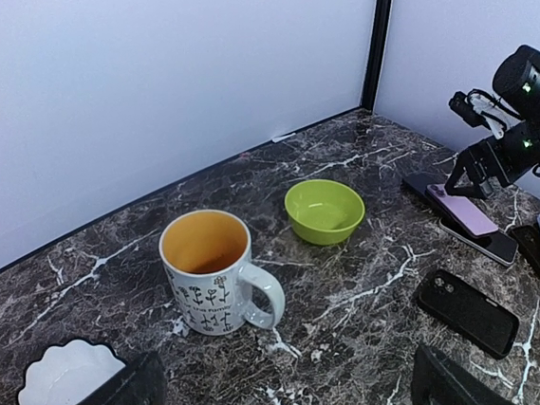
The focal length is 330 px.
Is the phone located at <444, 296> less than 80 centimeters from where the fingers end?
yes
Quick one: gripper-relative move to the white scalloped dish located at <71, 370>, all three components?
23.4 centimeters left, 19.5 centimeters down and 10.8 centimeters forward, gripper frame.
Depth estimate for the green bowl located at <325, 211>, please.
About 49.8 centimeters from the camera.
State whether the green bowl appears left or right of the gripper.
It's right for the green bowl.
